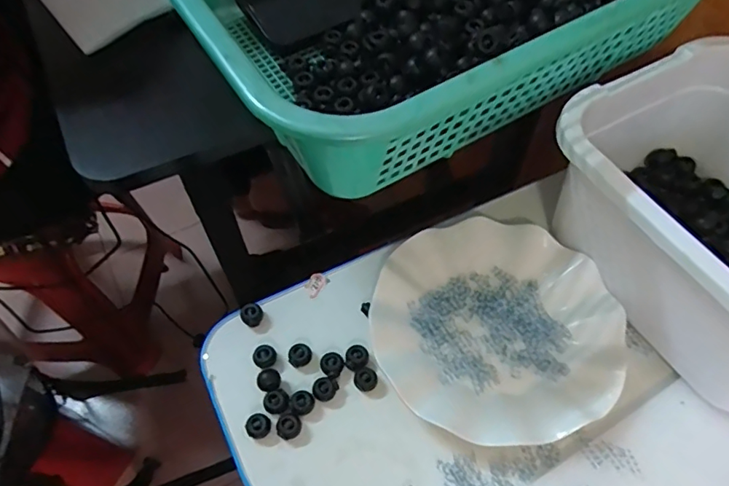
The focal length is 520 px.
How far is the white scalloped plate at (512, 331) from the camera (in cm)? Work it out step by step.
Edges: (369, 323), (627, 323)
True span ≈ 19.7 cm
Span in pixels = 627 - 369 = 258 px
Depth = focal length · true span / span in pixels = 520 · 19.7 / 258 = 39.7 cm
